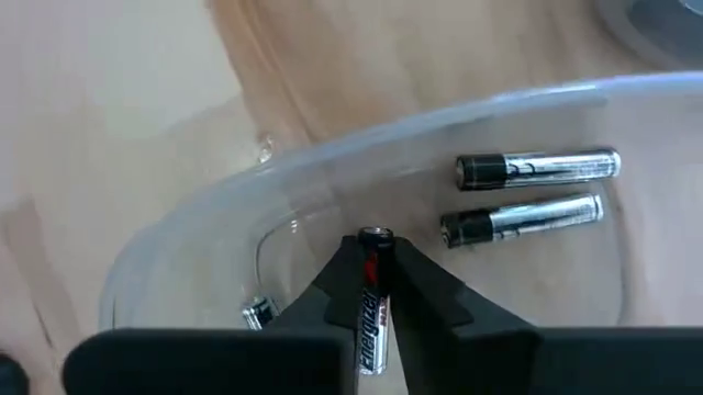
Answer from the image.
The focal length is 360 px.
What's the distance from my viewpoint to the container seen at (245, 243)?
about 4.5 inches
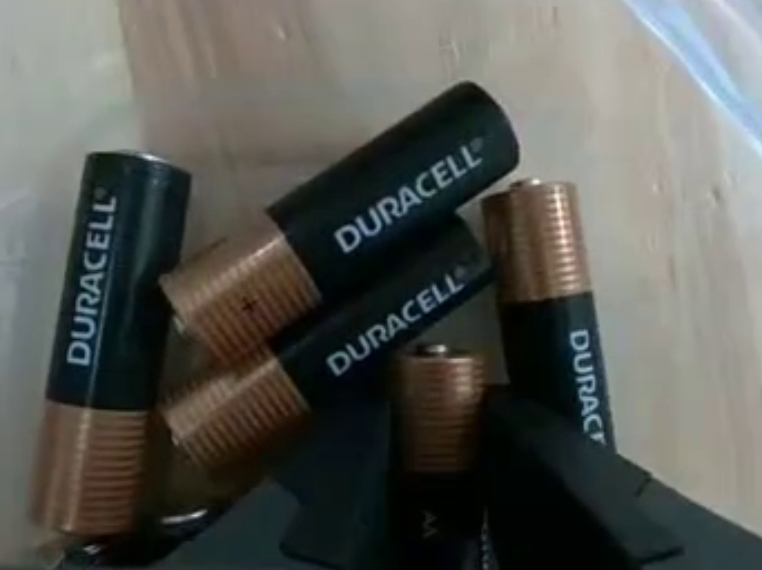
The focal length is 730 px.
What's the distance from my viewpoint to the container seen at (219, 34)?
about 4.3 inches
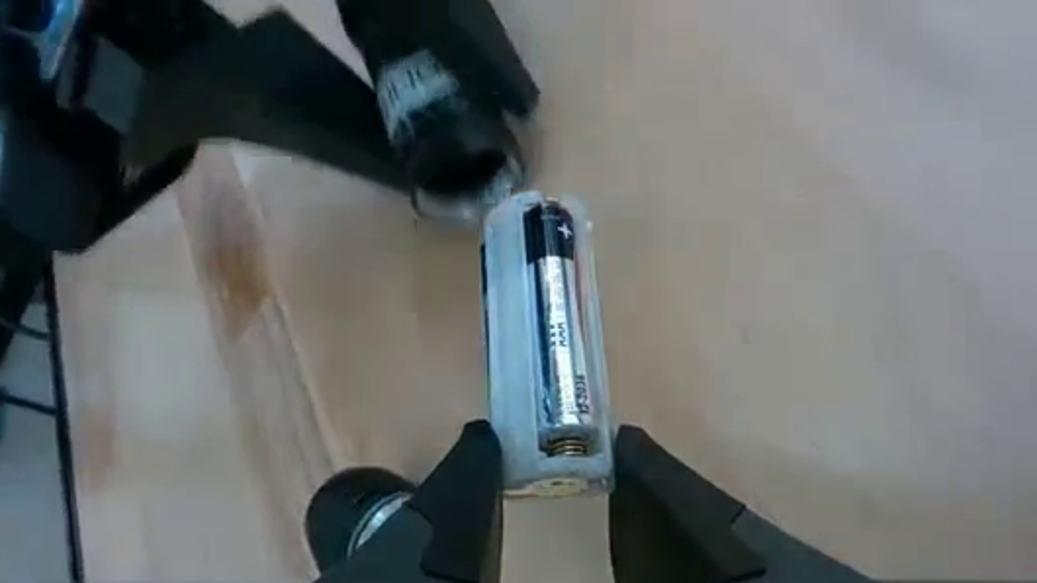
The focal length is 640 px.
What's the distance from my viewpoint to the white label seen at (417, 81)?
about 5.5 inches
